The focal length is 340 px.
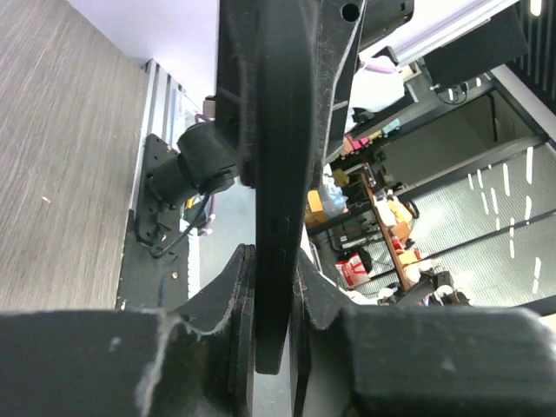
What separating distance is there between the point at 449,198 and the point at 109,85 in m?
4.36

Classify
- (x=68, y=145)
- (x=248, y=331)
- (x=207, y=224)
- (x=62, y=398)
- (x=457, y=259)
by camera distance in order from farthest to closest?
(x=457, y=259)
(x=207, y=224)
(x=68, y=145)
(x=248, y=331)
(x=62, y=398)

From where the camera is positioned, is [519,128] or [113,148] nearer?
[113,148]

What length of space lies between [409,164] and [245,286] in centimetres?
482.6

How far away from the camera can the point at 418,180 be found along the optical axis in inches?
174.24

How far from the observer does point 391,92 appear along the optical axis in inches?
17.55

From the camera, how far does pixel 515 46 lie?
32.23 inches

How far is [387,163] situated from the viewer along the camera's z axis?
15.425 ft

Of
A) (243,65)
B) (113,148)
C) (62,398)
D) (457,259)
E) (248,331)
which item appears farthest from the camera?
(457,259)

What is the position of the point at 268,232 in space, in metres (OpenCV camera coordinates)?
(-0.003, 0.006, 0.087)

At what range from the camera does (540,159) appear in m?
3.84

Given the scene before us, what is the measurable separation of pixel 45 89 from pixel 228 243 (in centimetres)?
35.1

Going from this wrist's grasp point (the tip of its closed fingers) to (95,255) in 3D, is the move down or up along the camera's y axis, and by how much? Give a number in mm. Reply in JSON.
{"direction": "down", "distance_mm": 31}

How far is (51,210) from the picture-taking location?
0.35 meters

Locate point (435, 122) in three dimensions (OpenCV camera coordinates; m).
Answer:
(2.128, -1.198, 4.600)

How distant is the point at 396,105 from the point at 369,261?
3.61 metres

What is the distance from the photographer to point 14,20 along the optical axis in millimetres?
412

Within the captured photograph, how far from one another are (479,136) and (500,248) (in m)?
1.47

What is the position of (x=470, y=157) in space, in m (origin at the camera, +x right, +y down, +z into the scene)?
(2.416, -0.664, 4.268)

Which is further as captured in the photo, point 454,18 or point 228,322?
point 454,18

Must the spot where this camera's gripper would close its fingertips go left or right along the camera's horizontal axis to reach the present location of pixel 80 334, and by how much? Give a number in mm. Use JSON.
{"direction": "left", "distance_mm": 16}

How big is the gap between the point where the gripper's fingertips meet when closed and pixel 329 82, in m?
0.07

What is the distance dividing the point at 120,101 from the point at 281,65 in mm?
538

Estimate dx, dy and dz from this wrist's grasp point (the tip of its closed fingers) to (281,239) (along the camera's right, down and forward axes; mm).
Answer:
(4, -11, -61)

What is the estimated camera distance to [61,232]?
345 millimetres

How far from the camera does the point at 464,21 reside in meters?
0.70

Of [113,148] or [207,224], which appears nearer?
[113,148]
